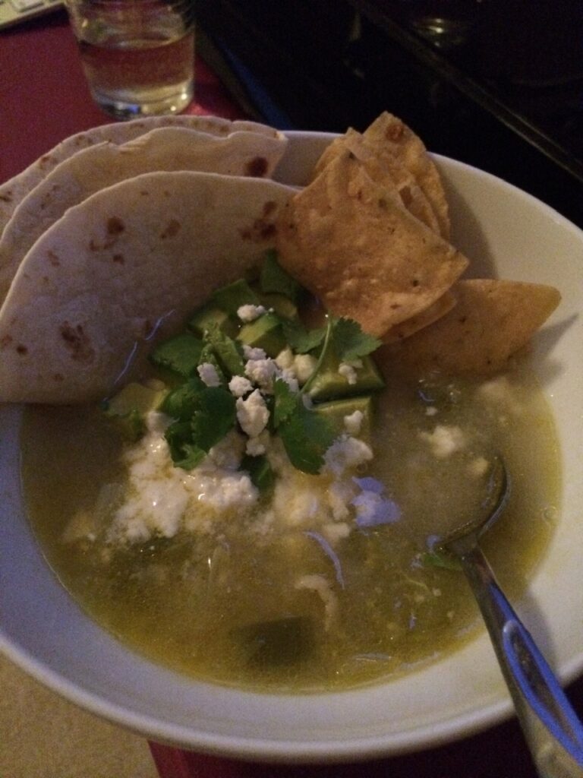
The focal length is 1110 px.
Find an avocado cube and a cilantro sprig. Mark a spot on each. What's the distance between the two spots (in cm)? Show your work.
Avocado cube: pixel (341, 384), depth ≈ 40.4 cm
Cilantro sprig: pixel (300, 429), depth ≈ 37.2 cm
Difference across the image ≈ 2.2 cm
Depth difference = 40.4 − 37.2 = 3.2 cm
Total distance = √(difference across the image² + depth difference²) = √(2.2² + 3.2²) = 3.9 cm
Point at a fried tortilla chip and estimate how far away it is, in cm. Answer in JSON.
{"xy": [363, 249], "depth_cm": 41.5}
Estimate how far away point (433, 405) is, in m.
0.415
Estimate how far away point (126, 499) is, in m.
0.387
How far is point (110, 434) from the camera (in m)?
0.407
